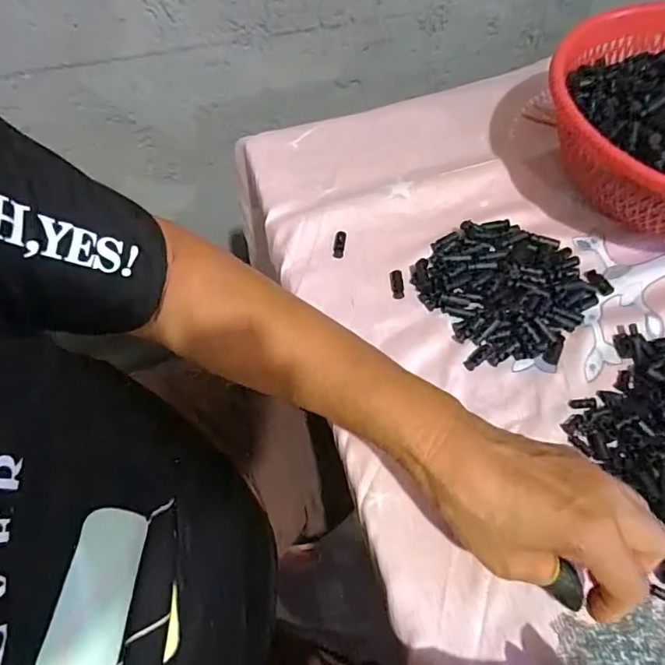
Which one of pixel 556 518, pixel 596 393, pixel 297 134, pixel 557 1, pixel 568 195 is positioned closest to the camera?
pixel 556 518

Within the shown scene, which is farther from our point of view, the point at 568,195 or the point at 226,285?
the point at 568,195

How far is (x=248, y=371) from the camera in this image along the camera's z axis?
1.005 feet

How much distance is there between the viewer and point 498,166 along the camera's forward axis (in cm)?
47.2

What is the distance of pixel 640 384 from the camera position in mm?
351

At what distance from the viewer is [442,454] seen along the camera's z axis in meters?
0.256

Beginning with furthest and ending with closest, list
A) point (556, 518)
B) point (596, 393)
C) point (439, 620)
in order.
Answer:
point (596, 393) > point (439, 620) > point (556, 518)

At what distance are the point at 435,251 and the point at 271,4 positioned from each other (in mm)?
471

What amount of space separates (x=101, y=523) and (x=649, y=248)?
46.2cm

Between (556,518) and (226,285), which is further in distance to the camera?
(226,285)

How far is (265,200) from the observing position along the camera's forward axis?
1.526 ft

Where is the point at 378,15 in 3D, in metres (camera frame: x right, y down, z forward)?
(0.067, -0.458, 0.702)

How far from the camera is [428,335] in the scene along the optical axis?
38.8cm

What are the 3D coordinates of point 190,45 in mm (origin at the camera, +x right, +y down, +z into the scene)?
(-197, -397, 674)

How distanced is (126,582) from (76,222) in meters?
0.169

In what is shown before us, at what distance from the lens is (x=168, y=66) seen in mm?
689

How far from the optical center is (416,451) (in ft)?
0.855

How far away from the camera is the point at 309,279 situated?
42.1 cm

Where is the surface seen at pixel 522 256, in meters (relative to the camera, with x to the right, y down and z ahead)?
(0.159, -0.063, 0.406)

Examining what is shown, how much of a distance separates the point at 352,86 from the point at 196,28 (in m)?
0.249

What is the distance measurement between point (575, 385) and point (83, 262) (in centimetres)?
33.7

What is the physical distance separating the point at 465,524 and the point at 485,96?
0.464 meters

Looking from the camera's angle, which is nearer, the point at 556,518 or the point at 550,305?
the point at 556,518
